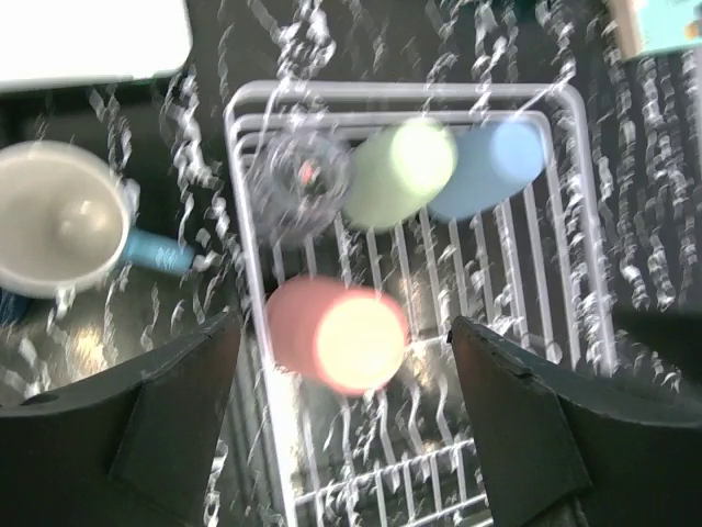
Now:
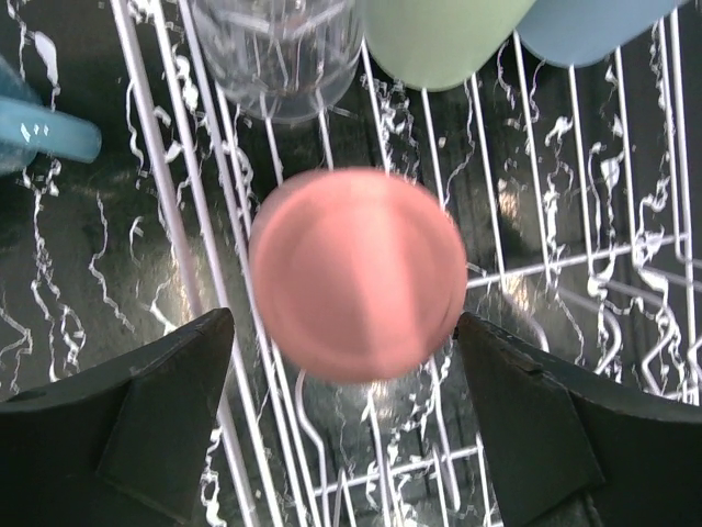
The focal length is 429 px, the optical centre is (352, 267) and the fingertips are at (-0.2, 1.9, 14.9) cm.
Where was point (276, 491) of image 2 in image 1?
[262, 505]
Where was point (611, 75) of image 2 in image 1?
[474, 224]
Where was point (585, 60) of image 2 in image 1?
[460, 220]
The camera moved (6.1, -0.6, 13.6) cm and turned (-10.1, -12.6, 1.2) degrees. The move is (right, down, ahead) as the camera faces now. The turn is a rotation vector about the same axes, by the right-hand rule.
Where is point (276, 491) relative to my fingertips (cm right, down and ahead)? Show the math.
Same point in image 1: (262, 505)
Lens distortion: small
Without the rotation = (262, 505) rotated by (10.1, 12.6, -1.2) degrees = (365, 411)
Parallax in x = 365 - 276 = 89 px
Pixels from centre = 365 - 352 = 13 px
Depth = (focal length * move right - pixels from centre * move ahead) / parallax = (429 * 6.1 - 13 * 13.6) / 89 = (2616.9 - 176.8) / 89 = 2440.1 / 89 = 27.4 cm
Right of the camera = (x - centre x) * depth / focal length = (276 - 352) * 27.4 / 429 = -4.9 cm
Down from the camera = (y - centre y) * depth / focal length = (491 - 267) * 27.4 / 429 = 14.3 cm
Offset = (right, down, depth) - fingertips = (-4.9, 14.3, 27.4) - (-0.2, 1.9, 14.9) = (-4.7, 12.4, 12.5) cm
Would closing now pinch that exact spot? no
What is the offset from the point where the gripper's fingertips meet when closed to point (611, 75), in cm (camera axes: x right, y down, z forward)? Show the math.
Same point in image 1: (474, 224)
Lens distortion: small
Without the rotation = (474, 224) rotated by (10.1, 12.6, -1.2) degrees = (590, 133)
Parallax in y = 133 - 75 = 58 px
Pixels from centre = 133 - 267 = -134 px
Depth = (focal length * move down - pixels from centre * move ahead) / parallax = (429 * (-0.6) - (-134) * 13.6) / 58 = (-257.4 - (-1822.4)) / 58 = 1565 / 58 = 27.0 cm
Right of the camera ~ 16.6 cm
Down from the camera ~ -12.2 cm
Offset = (right, down, depth) - fingertips = (16.6, -12.2, 27.0) - (-0.2, 1.9, 14.9) = (16.8, -14.1, 12.1) cm
Would closing now pinch that exact spot? no
